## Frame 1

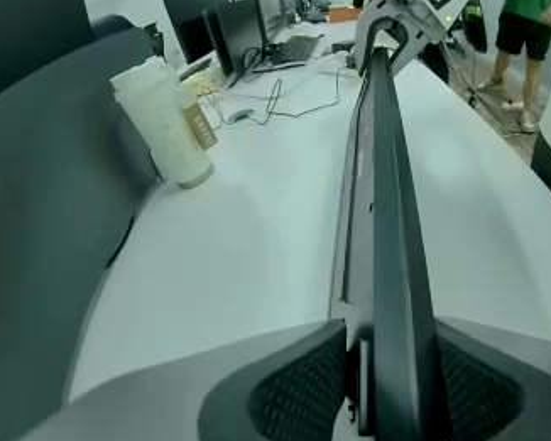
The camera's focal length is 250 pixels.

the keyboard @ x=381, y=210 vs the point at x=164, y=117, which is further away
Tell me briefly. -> Probably the point at x=164, y=117.
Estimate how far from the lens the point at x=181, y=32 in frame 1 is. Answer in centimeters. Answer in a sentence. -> I'd say 76.9 cm.
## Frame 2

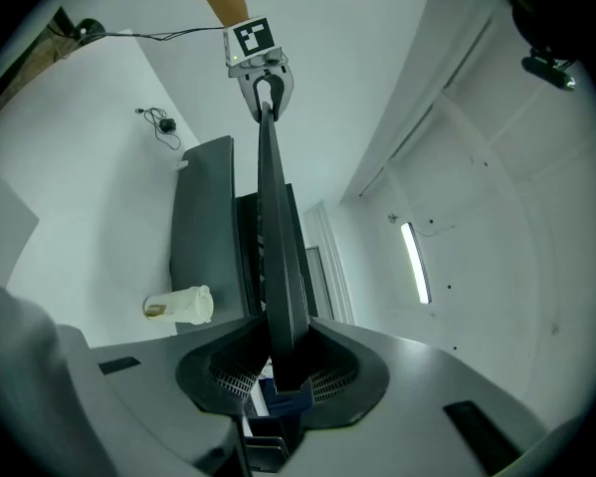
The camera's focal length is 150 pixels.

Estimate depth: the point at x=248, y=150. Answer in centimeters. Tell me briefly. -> Maybe 158.4 cm.
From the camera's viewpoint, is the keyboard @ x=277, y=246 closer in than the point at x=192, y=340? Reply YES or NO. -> NO
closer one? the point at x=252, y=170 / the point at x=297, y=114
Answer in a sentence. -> It's the point at x=297, y=114.
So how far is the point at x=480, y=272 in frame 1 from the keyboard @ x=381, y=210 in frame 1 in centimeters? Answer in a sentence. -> They're about 14.8 cm apart.
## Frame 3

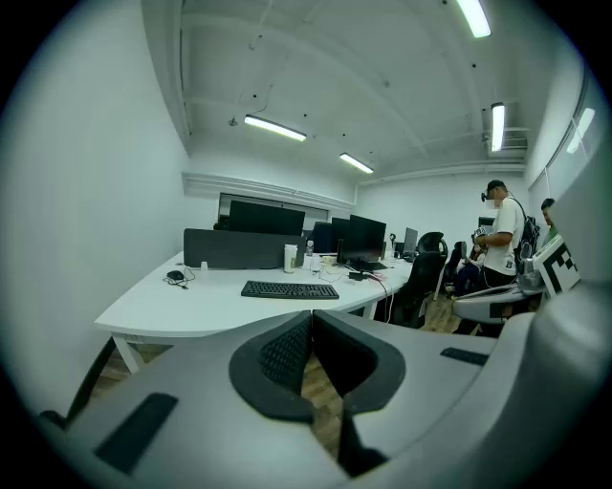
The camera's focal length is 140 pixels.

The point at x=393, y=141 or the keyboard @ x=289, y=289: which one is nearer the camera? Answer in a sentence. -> That would be the keyboard @ x=289, y=289.
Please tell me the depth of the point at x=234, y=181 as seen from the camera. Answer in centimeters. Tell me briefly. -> Somewhere near 315.1 cm.
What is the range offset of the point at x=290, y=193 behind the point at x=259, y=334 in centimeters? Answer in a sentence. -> The point at x=290, y=193 is 391.7 cm farther back.
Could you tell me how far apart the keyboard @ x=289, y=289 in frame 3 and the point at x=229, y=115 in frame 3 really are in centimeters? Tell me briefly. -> Approximately 374.9 cm.
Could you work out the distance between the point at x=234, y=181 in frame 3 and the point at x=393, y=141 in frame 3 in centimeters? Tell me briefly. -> Looks like 421.1 cm.
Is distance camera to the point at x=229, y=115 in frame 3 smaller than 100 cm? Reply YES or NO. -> NO
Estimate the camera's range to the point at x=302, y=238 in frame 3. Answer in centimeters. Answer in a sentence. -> It's about 113.0 cm away.
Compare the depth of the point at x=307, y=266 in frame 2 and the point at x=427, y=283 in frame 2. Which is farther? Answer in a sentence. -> The point at x=427, y=283 in frame 2 is the farther one.
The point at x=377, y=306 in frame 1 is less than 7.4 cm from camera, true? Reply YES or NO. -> NO
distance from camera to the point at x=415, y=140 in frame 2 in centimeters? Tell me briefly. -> About 190.7 cm from the camera.
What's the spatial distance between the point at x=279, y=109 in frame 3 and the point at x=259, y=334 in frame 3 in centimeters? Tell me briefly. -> About 365.7 cm apart.
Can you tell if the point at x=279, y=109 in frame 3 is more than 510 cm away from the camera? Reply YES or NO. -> NO
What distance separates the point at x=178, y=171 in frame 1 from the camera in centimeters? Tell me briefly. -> Maybe 41.5 cm.
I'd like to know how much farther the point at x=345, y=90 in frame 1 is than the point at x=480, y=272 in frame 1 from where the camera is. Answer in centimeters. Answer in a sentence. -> The point at x=345, y=90 in frame 1 is farther by 35.3 cm.
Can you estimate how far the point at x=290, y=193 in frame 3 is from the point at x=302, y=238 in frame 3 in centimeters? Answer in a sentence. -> It's about 318.5 cm.
